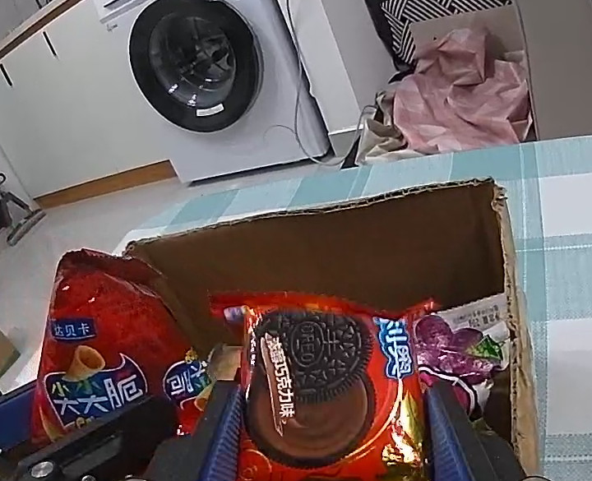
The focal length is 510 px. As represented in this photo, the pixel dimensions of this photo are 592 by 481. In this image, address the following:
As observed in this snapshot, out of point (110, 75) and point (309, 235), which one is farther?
point (110, 75)

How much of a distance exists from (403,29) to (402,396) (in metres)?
1.90

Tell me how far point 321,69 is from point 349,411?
4.884 ft

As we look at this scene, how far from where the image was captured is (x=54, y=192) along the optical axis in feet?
7.92

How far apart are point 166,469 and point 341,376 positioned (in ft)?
0.15

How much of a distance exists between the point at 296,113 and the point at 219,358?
1349 mm

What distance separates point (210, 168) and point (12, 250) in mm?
1238

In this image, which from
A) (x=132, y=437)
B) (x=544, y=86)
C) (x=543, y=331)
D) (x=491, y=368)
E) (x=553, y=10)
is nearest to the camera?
(x=132, y=437)

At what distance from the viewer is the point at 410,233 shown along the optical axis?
0.21 m

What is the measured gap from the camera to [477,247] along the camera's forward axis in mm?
202

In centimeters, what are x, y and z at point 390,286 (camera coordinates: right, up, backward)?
(4.3, -2.1, -22.9)

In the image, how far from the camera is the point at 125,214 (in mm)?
1958

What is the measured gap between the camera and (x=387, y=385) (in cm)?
10.7

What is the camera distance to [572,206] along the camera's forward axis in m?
0.31

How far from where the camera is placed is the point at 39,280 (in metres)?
1.81

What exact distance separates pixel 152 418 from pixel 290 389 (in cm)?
6.3

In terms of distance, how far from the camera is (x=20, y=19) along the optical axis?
7.599ft

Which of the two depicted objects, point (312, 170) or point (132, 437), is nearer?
point (132, 437)

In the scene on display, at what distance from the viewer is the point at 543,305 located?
0.25 meters

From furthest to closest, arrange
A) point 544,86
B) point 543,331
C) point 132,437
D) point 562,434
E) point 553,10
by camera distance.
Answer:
point 544,86, point 553,10, point 543,331, point 562,434, point 132,437

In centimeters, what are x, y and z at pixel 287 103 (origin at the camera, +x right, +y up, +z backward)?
(-3.0, 43.0, -154.3)

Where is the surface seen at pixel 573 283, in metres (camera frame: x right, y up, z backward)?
(0.159, -0.023, -0.258)

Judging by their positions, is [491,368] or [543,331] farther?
[543,331]
